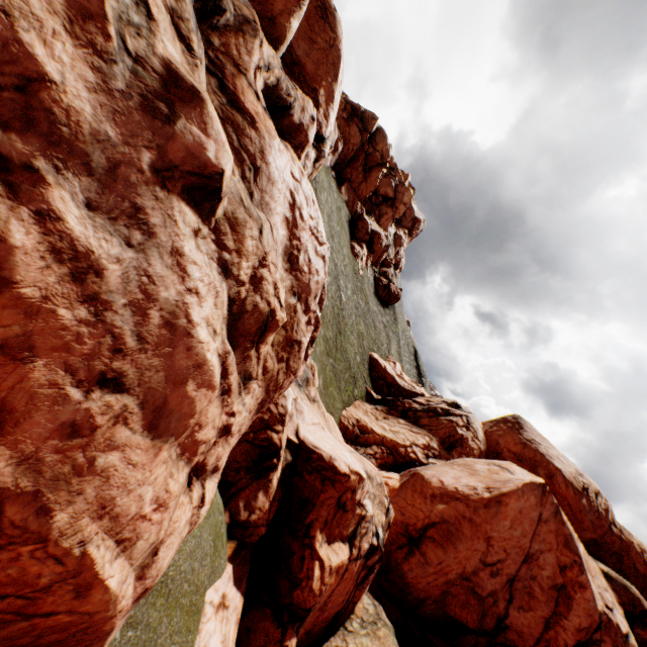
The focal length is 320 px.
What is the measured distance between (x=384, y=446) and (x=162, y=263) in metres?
31.5

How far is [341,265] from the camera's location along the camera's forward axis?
45844 mm

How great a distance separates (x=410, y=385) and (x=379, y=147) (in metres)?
39.4

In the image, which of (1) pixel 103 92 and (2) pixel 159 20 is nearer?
(1) pixel 103 92

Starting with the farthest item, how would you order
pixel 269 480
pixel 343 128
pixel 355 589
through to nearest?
pixel 343 128 > pixel 355 589 > pixel 269 480

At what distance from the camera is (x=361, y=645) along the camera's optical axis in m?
12.8

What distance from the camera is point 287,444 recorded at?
11.9m

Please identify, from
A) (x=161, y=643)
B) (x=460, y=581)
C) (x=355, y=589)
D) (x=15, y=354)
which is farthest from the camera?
(x=460, y=581)

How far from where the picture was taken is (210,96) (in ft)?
12.9

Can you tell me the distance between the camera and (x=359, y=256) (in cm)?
5516

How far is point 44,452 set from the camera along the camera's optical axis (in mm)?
2684

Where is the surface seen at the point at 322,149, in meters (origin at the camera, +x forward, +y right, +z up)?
(8.40, -0.01, 4.53)

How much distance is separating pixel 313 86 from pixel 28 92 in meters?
7.18

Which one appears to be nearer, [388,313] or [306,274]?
[306,274]

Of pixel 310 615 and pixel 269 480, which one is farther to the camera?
pixel 310 615

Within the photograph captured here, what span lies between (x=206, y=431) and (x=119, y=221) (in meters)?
2.77

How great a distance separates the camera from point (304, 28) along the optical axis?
23.9ft

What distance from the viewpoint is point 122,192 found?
9.03ft

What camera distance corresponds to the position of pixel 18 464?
8.43ft

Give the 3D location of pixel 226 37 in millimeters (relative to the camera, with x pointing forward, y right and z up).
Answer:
(3984, -1189, 3517)

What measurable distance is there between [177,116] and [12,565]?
4177 millimetres

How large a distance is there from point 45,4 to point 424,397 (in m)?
45.9

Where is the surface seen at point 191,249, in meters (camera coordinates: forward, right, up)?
(3.45, -1.41, 0.79)
